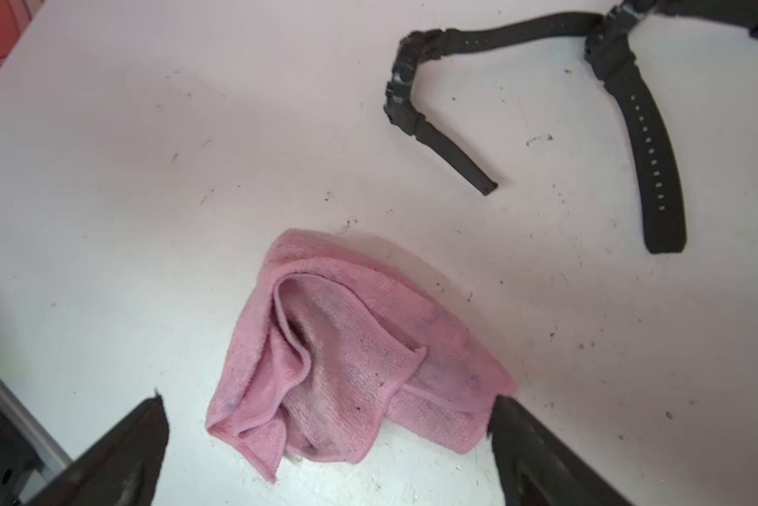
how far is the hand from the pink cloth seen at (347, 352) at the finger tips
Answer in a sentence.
The pink cloth sits 0.124 metres from the gripper's fingertips.
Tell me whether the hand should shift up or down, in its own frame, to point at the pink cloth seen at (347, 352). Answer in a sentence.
To aim directly at the pink cloth seen at (347, 352), the end effector must shift, in its own frame, down.
